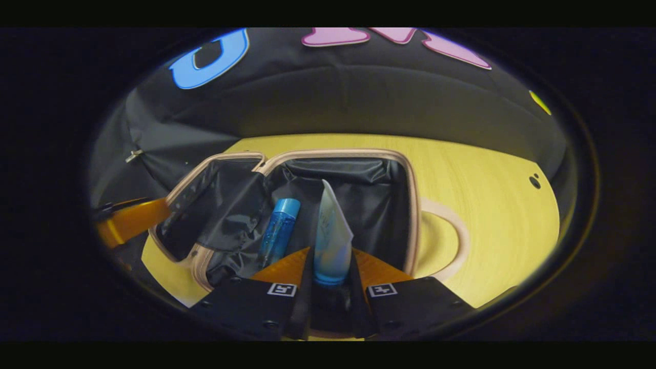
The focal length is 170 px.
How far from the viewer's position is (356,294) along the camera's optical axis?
0.070 meters

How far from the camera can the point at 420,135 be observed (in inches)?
12.82

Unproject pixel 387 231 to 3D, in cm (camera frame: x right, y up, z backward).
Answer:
(7.3, -6.0, -18.7)

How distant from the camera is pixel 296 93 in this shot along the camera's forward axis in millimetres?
292

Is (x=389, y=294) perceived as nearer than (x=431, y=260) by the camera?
Yes

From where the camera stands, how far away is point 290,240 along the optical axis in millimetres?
219

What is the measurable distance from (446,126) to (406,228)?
0.999 feet

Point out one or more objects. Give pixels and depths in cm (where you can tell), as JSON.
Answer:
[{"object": "tube", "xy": [330, 241]}, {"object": "open suitcase", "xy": [410, 205], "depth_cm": 15.0}, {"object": "bottle", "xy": [279, 230], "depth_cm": 21.8}]

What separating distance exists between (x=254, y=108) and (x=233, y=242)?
371 mm

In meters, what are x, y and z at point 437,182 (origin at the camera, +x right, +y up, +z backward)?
(0.193, 0.013, -0.242)

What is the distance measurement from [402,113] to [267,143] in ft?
1.189

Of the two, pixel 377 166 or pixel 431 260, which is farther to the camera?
pixel 377 166

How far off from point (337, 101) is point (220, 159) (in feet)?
1.023

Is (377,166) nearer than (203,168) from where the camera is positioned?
Yes

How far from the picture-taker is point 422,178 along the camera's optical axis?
0.839 feet

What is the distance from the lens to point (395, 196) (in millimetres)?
207

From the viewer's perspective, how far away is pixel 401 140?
0.337 m

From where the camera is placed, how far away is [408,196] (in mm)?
161
